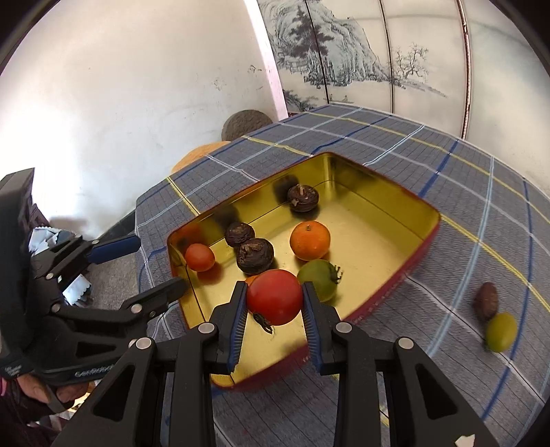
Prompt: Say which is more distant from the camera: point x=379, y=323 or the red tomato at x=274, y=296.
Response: Point x=379, y=323 lies farther out.

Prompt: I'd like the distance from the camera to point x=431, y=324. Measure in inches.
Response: Maybe 5.3 in.

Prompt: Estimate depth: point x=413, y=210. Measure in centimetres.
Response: Estimated at 18.5 cm.

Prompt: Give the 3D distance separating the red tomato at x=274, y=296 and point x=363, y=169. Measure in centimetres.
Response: They're about 19.4 cm apart.

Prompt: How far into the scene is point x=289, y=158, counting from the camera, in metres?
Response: 0.371 m or so.

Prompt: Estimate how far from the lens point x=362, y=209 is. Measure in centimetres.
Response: The depth is 24.4 cm.

